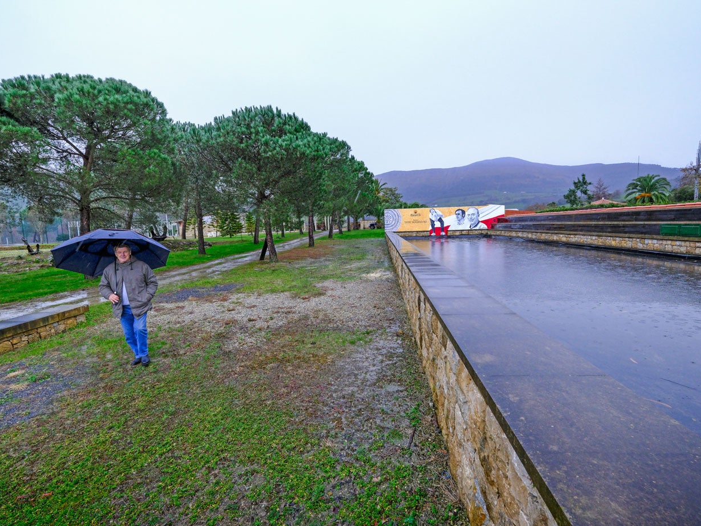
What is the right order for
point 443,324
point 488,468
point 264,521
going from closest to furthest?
point 488,468
point 264,521
point 443,324

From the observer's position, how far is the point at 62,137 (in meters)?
11.9

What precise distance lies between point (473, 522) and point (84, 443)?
11.2 ft

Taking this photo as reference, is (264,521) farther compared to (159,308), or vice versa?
(159,308)

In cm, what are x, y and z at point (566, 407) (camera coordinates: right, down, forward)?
(102, 68, 152)

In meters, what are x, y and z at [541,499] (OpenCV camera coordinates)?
(0.70, 0.87, 1.18)

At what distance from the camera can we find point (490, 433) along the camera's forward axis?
5.69ft

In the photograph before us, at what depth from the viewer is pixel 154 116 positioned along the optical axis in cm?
1263

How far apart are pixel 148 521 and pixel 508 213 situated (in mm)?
39101

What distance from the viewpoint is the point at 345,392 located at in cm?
369

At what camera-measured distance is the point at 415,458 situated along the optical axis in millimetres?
2682

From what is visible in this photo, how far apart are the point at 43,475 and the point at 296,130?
45.5 feet

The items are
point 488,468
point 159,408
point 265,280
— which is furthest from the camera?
point 265,280

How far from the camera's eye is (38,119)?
11403 millimetres

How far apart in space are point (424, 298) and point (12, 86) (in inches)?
623

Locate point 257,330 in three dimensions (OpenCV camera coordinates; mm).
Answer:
(-1725, 1251, 5863)

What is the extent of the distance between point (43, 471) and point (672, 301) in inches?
338

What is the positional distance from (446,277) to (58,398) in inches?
210

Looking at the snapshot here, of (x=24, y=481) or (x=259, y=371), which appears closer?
(x=24, y=481)

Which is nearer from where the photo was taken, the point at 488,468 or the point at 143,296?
the point at 488,468

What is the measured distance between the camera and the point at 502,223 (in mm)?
28602

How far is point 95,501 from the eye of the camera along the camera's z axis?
234 centimetres

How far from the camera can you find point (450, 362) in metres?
2.64
